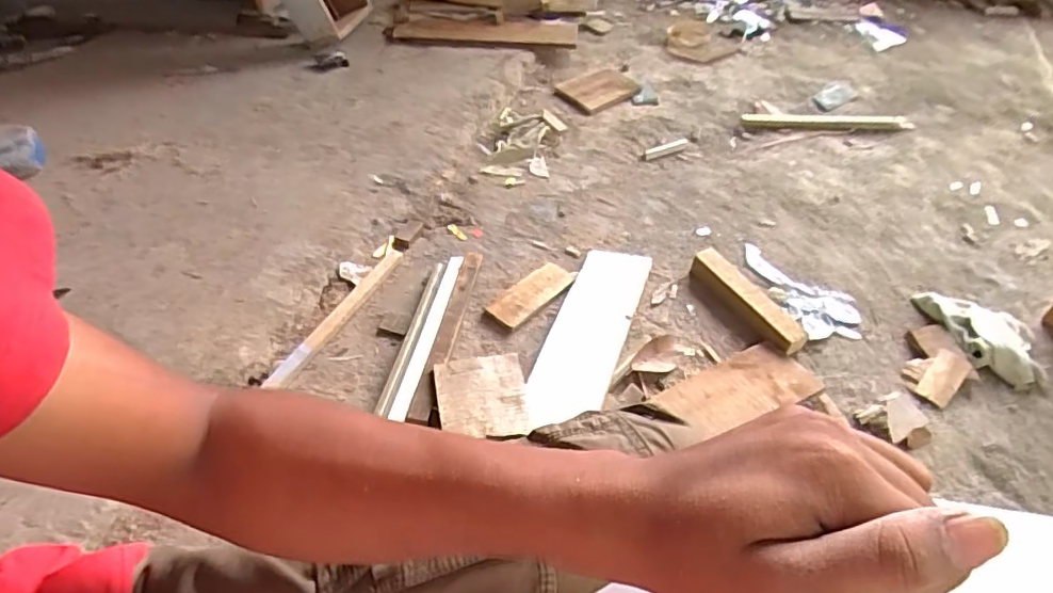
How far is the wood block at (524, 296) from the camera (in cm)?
105.9
